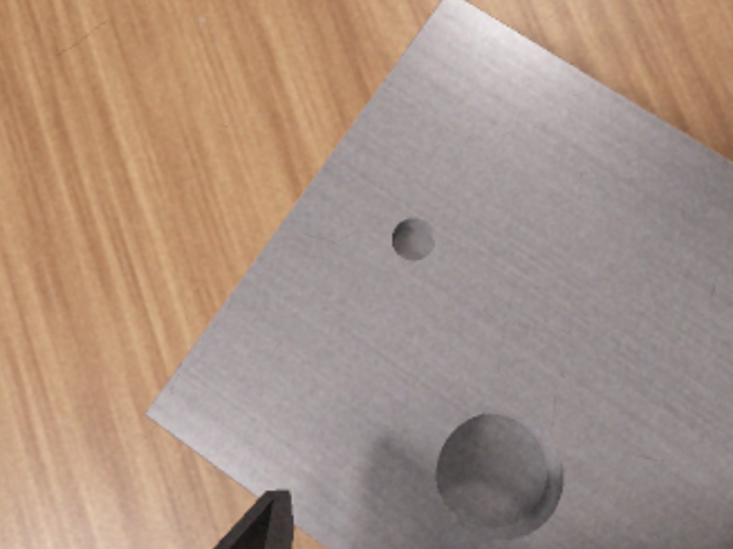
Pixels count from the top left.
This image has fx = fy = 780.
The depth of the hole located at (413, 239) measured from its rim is 0.7 cm.
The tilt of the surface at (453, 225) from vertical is 90 degrees.
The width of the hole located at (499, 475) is 2.1 cm.
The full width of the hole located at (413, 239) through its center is 0.8 cm.
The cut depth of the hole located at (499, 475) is 1.7 cm.
